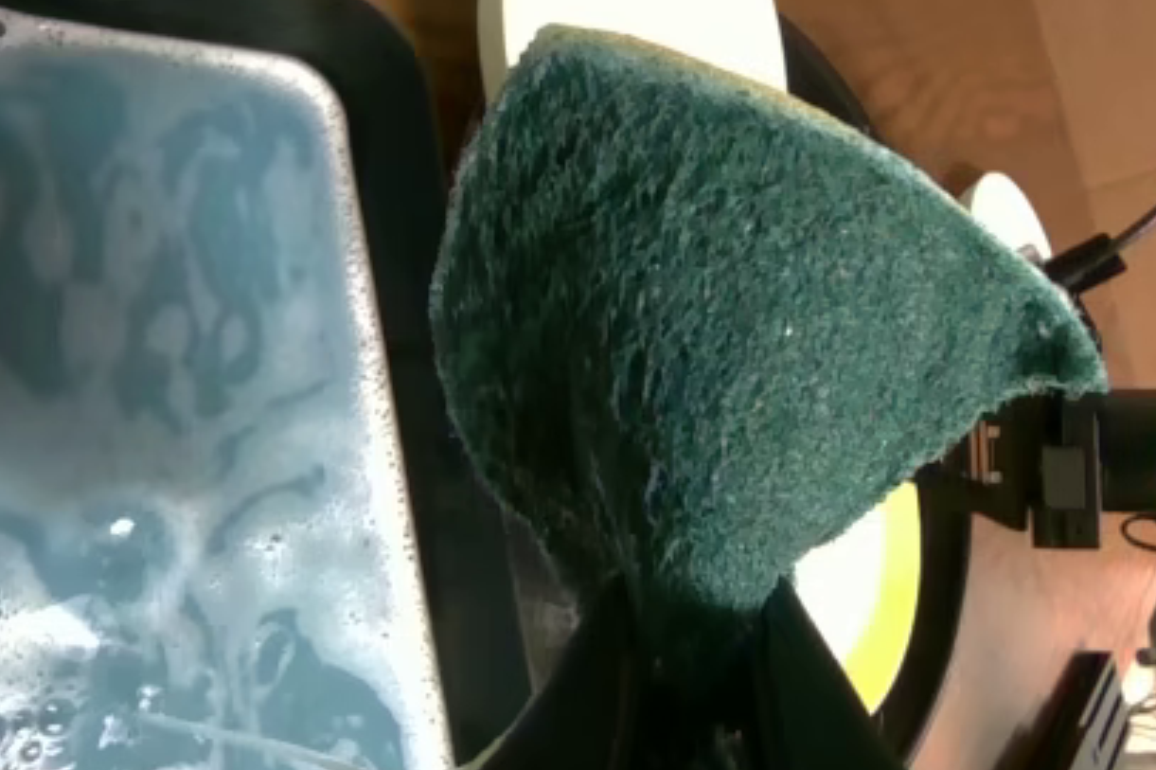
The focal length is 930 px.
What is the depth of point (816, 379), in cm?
8.8
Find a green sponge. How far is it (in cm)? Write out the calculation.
Position in the image: (739, 322)
Edges: (538, 42), (860, 513)
Span in the image = √((860 − 538)² + (513 − 42)²) = 571 px
Physical span ≈ 5.5 cm
Distance = focal length × physical span ÷ span in the image = 930 × 5.5 ÷ 571 = 9.0 cm
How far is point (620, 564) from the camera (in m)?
0.089
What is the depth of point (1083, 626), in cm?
66.6
